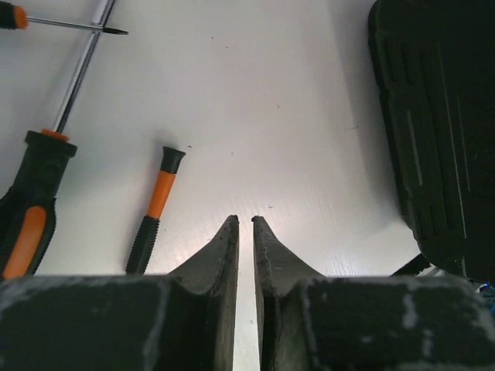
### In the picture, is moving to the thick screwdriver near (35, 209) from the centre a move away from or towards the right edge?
Away from.

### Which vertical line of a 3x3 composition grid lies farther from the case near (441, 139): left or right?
Left.

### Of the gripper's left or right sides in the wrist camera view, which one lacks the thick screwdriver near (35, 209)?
Right.

